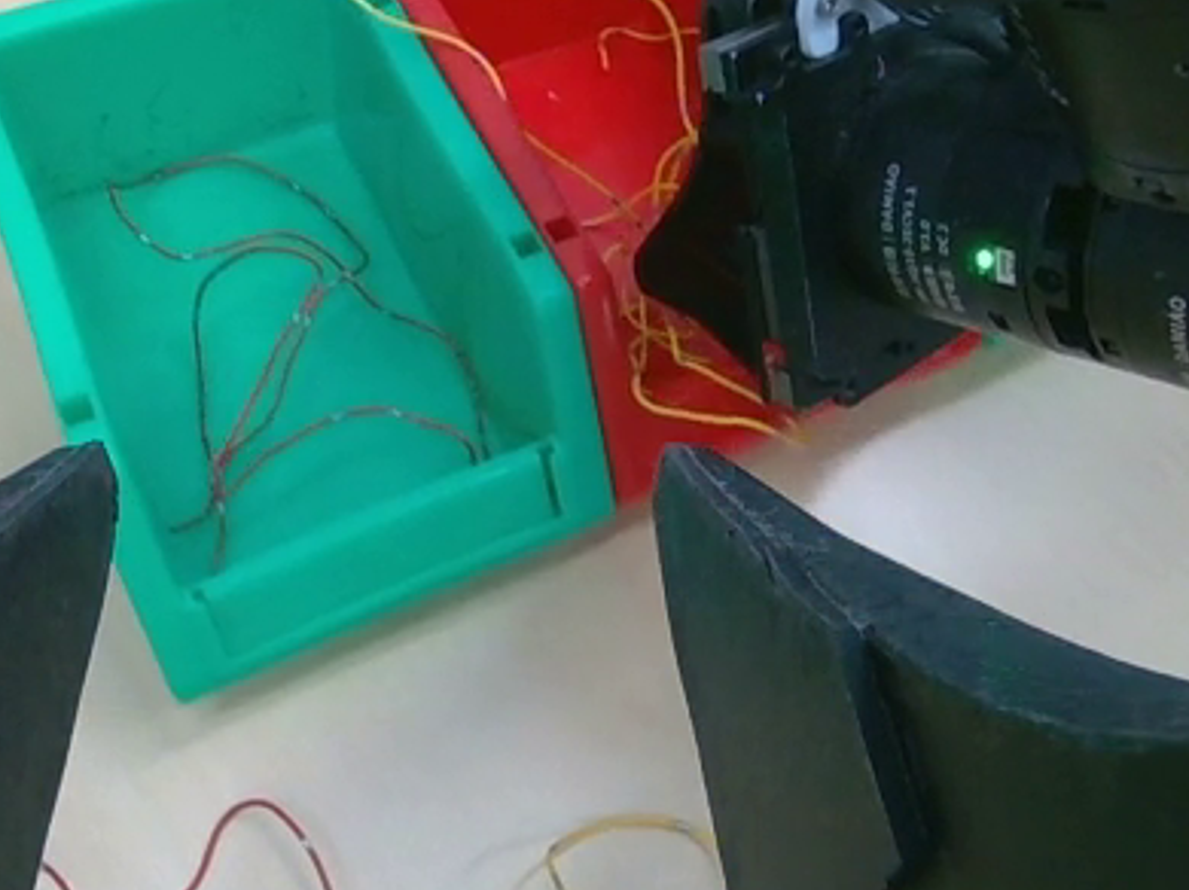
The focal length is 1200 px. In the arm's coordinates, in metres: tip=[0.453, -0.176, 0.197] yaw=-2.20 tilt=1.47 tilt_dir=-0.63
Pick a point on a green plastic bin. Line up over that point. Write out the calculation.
Green plastic bin: pixel (221, 59)
Spot straight below the gripper: (393, 790)
Gap right in the image ≈ -0.055 m
Gap up in the image ≈ 0.207 m
Image right, in the arm's axes = (cos(yaw), sin(yaw)) = (cos(-2.20), sin(-2.20)) = (-0.589, -0.808)
Image up, in the arm's axes = (-sin(yaw), cos(yaw)) = (0.808, -0.589)
Move = gap right × image right + gap up × image up = -0.055 × (-0.589, -0.808) + 0.207 × (0.808, -0.589) = (0.200, -0.077) m
Goal = tip + move = (0.453, -0.176) + (0.200, -0.077) = (0.653, -0.253) m
Length of the move = √(0.200² + (-0.077)²) = 0.214 m
Already lined up (within 0.02 m)? 0.214 ≥ 0.02, so no
